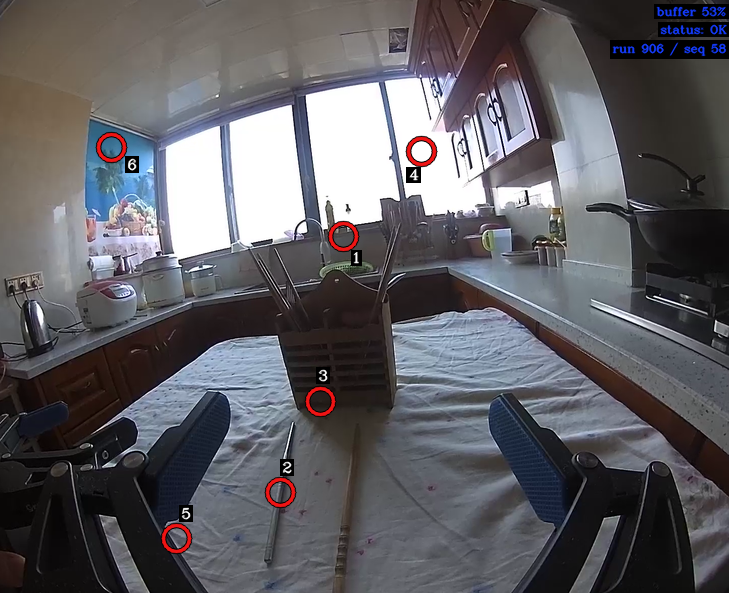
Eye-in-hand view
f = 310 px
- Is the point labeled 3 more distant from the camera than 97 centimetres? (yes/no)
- no
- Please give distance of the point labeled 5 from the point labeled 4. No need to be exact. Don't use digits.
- two hundred thirty-eight centimetres
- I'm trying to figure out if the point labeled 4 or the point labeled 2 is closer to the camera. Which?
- the point labeled 2
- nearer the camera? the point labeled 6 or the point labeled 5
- the point labeled 5
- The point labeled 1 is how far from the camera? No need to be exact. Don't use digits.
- two hundred centimetres
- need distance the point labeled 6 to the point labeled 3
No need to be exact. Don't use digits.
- two hundred forty-four centimetres
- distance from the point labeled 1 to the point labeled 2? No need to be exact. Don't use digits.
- one hundred eighty-five centimetres
